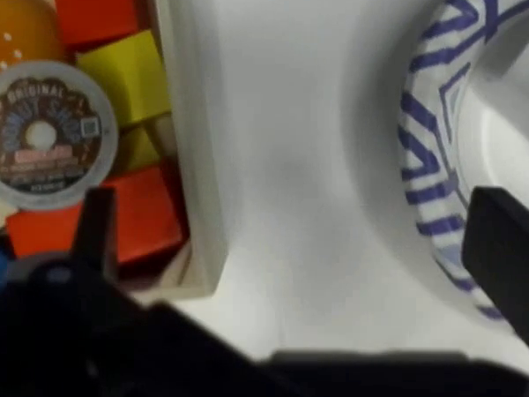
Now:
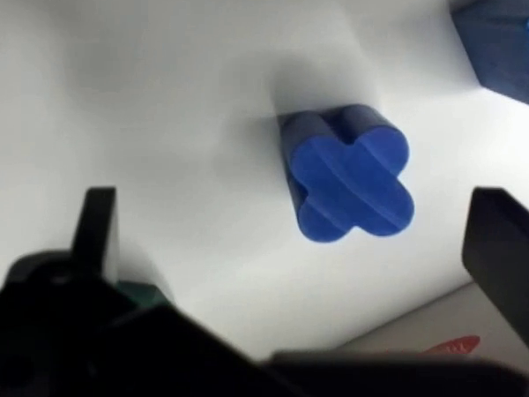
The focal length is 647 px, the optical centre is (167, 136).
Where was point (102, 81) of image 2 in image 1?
out of view
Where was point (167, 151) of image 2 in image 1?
out of view
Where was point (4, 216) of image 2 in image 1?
out of view
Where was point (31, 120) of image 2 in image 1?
out of view
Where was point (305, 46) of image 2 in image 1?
out of view
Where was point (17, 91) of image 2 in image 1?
out of view
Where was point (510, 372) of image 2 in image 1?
on the gripper
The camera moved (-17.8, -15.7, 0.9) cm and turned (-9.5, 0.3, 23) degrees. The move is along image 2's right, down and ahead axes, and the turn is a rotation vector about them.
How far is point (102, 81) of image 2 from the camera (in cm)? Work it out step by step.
Same point in image 1: out of view, so can't triangulate
Depth by eye: about 24.6 cm
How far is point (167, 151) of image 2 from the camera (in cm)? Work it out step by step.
Same point in image 1: out of view, so can't triangulate
Depth by eye: about 24.9 cm
